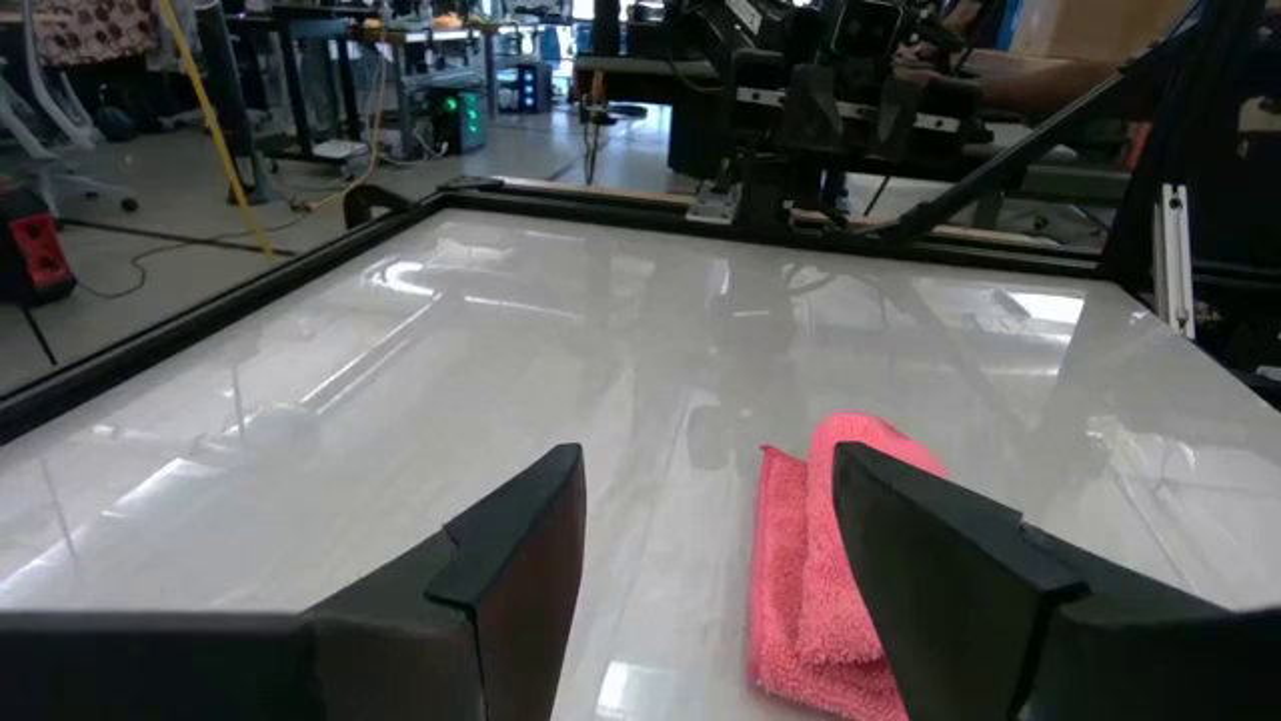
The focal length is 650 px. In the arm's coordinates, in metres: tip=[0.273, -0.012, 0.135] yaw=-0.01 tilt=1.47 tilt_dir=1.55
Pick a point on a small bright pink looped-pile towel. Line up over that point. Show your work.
Small bright pink looped-pile towel: at (843, 683)
Going straight down, the gripper lands: below the image
Error right in the image: about 0.072 m
Error up in the image: about 0.069 m
Image right, in the arm's axes = (cos(yaw), sin(yaw)) = (cos(-0.01), sin(-0.01)) = (1.000, -0.010)
Image up, in the arm's axes = (-sin(yaw), cos(yaw)) = (0.010, 1.000)
Move = error right * image right + error up * image up = 0.072 * (1.000, -0.010) + 0.069 * (0.010, 1.000) = (0.073, 0.068) m
Target = tip + move = (0.273, -0.012) + (0.073, 0.068) = (0.346, 0.056) m
Length of the move = sqrt(0.073^2 + 0.068^2) = 0.100 m
Lined up already (within 0.02 m)? 0.100 >= 0.02, so no
